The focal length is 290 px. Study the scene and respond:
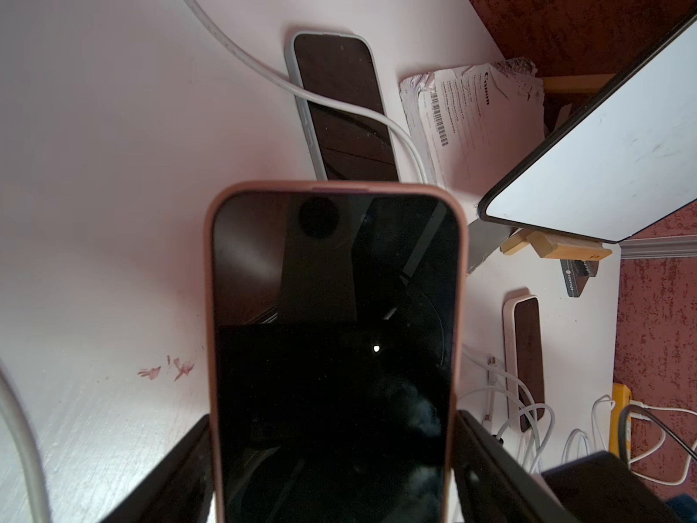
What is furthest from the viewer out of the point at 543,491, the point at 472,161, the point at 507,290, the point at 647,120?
the point at 507,290

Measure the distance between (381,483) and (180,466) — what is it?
0.182 ft

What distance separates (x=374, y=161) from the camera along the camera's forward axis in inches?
9.16

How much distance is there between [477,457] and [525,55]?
0.504 meters

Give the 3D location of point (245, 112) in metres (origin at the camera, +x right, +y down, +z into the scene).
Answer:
(-0.065, -0.087, 0.180)

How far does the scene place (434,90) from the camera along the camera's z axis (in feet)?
0.878

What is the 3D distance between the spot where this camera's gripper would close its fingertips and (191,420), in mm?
100

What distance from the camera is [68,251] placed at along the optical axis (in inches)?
4.93

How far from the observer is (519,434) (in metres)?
0.379

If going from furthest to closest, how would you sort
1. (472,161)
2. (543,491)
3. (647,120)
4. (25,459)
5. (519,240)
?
1. (519,240)
2. (472,161)
3. (647,120)
4. (25,459)
5. (543,491)

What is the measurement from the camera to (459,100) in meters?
0.292

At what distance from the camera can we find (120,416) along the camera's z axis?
0.132 m

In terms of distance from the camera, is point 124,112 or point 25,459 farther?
point 124,112

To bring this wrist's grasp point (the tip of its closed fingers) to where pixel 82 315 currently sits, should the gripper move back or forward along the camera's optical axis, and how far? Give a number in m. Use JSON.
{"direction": "forward", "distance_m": 0.030}

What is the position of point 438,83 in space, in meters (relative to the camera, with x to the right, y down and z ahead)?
(0.082, -0.153, 0.272)

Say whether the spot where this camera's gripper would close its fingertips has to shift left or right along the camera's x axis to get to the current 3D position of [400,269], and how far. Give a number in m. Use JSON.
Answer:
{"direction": "right", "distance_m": 0.019}

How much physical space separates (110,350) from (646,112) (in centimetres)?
33.8

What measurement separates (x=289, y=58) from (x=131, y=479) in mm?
241

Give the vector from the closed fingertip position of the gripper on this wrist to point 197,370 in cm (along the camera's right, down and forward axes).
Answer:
(-7.7, 0.5, 5.8)

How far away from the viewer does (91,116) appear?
5.25 inches

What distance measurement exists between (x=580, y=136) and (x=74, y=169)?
0.284m

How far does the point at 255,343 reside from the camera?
8.0 centimetres

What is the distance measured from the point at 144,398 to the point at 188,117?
0.457 feet

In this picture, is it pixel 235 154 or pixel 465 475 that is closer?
pixel 465 475

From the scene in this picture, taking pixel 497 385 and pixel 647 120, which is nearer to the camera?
pixel 647 120

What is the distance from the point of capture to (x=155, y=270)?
14.5 centimetres

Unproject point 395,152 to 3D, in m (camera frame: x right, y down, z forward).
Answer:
(0.040, -0.090, 0.260)
